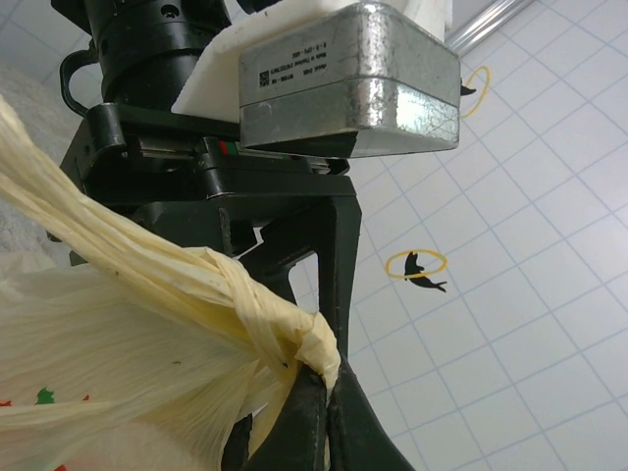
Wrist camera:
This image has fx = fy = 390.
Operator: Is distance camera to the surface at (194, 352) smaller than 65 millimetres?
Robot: No
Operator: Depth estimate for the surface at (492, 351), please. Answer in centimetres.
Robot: 54.8 centimetres.
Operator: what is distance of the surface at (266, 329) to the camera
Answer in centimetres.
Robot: Somewhere near 8.6 centimetres.
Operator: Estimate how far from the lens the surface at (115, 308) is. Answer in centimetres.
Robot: I'd estimate 12.7 centimetres.
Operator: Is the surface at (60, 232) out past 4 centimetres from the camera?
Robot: Yes
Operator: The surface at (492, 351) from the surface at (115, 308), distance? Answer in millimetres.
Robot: Approximately 546 millimetres.
